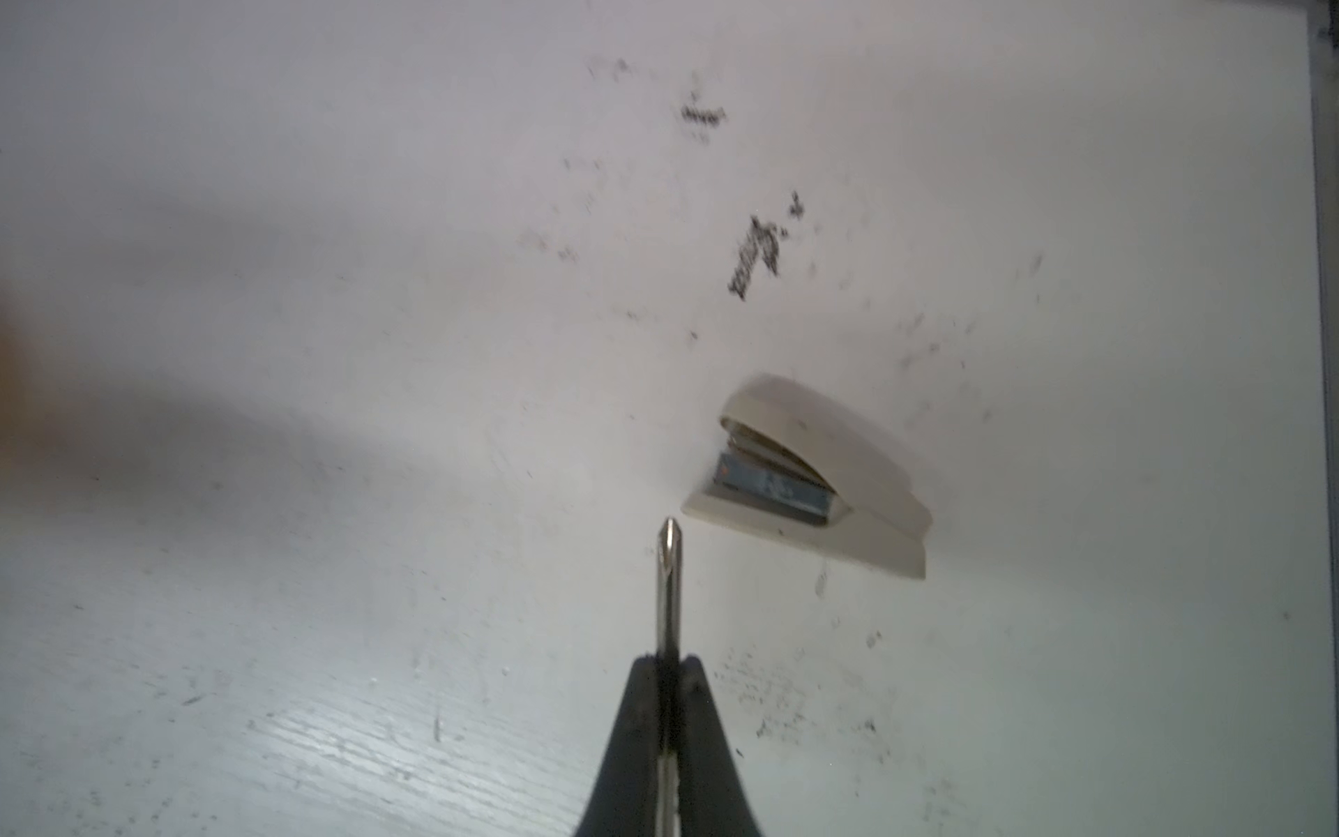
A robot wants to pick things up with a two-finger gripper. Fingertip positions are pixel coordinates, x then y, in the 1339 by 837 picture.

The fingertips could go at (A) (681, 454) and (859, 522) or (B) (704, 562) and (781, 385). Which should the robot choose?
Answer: B

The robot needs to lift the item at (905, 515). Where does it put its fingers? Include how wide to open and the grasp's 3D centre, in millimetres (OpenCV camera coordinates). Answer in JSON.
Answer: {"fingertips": [[782, 569], [818, 416]], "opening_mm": 71, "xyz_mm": [64, 35, 224]}

